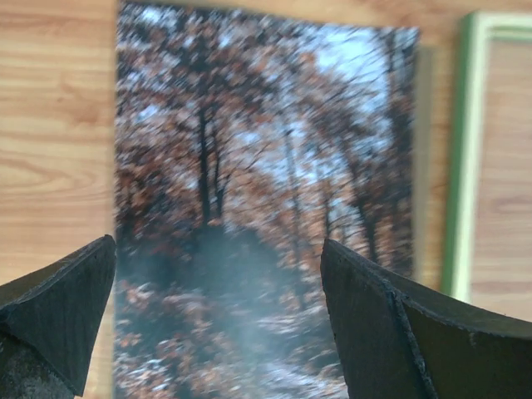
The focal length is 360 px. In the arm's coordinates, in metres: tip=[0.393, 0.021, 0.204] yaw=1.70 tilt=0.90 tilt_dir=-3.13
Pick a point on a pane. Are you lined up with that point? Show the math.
Pane: at (518, 284)
Going straight down, the gripper lands at: (188, 223)
Gap right in the picture ≈ 0.380 m
Gap up in the picture ≈ -0.072 m
Picture right, in the arm's axes = (cos(yaw), sin(yaw)) = (cos(1.70), sin(1.70)) = (-0.129, 0.992)
Picture up, in the arm's axes = (-sin(yaw), cos(yaw)) = (-0.992, -0.129)
Move = gap right * picture right + gap up * picture up = 0.380 * (-0.129, 0.992) + (-0.072) * (-0.992, -0.129) = (0.022, 0.386) m
Target = tip + move = (0.393, 0.021) + (0.022, 0.386) = (0.415, 0.407) m
Distance to move = sqrt(0.022^2 + 0.386^2) = 0.387 m
Lined up (within 0.02 m)? 0.387 >= 0.02, so no
